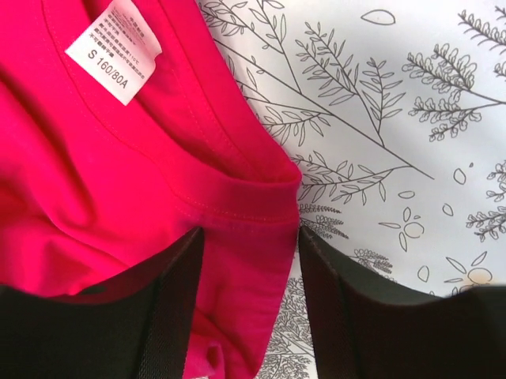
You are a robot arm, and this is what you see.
Operator: To centre the red cloth located at column 106, row 181 in view, should the wrist camera pan left or right?
Robot: left
Operator: Suppose a fan blew on the red cloth located at column 106, row 181 from the side that faces away from the centre of the picture. Which way would it get pushed, left or right?
Robot: right
